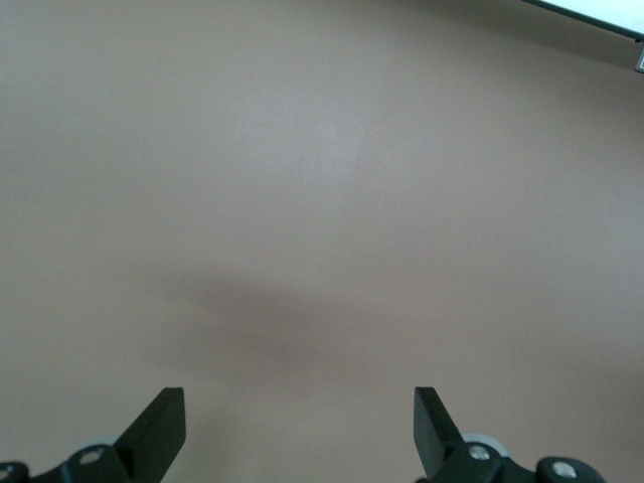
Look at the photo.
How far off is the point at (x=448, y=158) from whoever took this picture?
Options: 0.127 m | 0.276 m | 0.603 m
0.603 m
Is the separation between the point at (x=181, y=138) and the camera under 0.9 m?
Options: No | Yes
Yes
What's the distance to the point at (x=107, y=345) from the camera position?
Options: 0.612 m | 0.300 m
0.612 m
